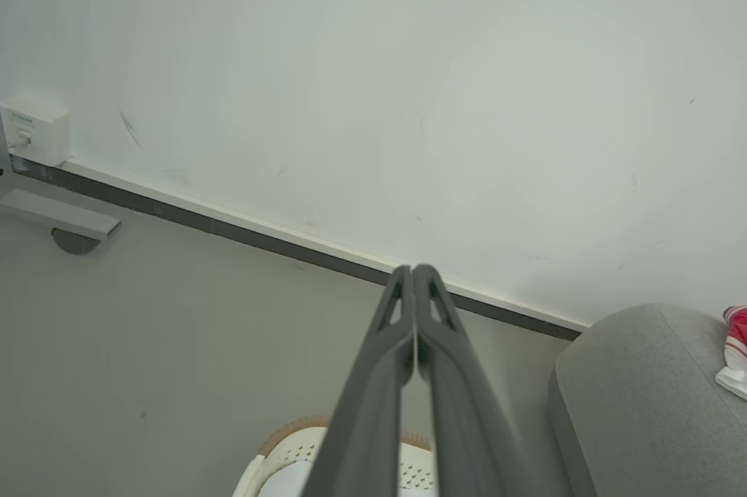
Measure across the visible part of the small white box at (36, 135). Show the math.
True size ≈ 11.0 cm
Edges: (33, 96), (39, 162)
Size in pixels = √((39 − 33)² + (162 − 96)²) = 66 px
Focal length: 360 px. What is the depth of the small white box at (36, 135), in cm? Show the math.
Depth = focal length × true size ÷ size in pixels = 360 × 11.0 ÷ 66 = 60.0 cm
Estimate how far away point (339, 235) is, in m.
0.762
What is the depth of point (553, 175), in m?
0.682
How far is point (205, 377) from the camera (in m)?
0.533
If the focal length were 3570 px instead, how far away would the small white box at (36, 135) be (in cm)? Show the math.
Depth = focal length × true size ÷ size in pixels = 3570 × 11.0 ÷ 66 = 595.0 cm
